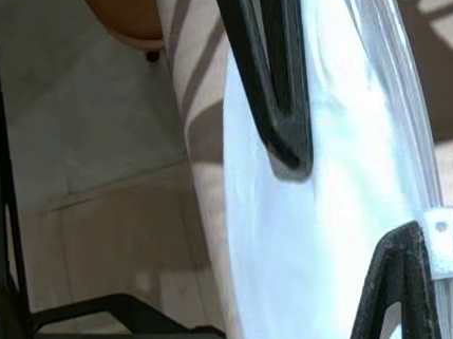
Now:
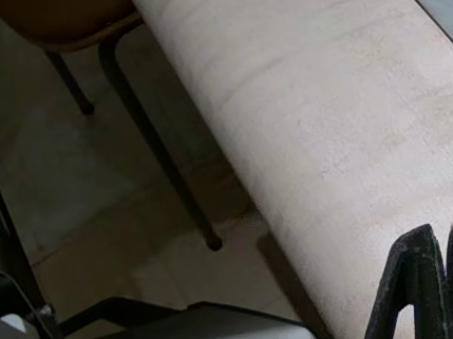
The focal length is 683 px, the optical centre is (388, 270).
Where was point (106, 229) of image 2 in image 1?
[139, 192]
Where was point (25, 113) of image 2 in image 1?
[90, 43]
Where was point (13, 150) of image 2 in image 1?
[68, 79]
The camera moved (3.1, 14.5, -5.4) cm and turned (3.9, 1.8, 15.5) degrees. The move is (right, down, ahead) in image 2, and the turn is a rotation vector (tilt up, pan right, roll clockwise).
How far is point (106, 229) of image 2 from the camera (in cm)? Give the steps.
Match in image 1: (139, 192)
Lens distortion: small
Without the rotation = (139, 192) rotated by (-3.9, -1.8, -15.5) degrees = (109, 310)
Disparity in y = 310 − 229 = 81 px
Pixels from centre = 310 − 270 = 40 px
Depth = (focal length × move down − pixels from centre × move ahead) / disparity = (683 × 14.5 − 40 × (-5.4)) / 81 = (9903.5 − (-216)) / 81 = 10119.5 / 81 = 124.9 cm
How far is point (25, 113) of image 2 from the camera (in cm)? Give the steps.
Match in image 1: (90, 43)
Lens distortion: small
Without the rotation = (90, 43) rotated by (-3.9, -1.8, -15.5) degrees = (25, 180)
Disparity in y = 180 − 113 = 67 px
Pixels from centre = 180 − 270 = -90 px
Depth = (focal length × move down − pixels from centre × move ahead) / disparity = (683 × 14.5 − (-90) × (-5.4)) / 67 = (9903.5 − 486) / 67 = 9417.5 / 67 = 140.6 cm
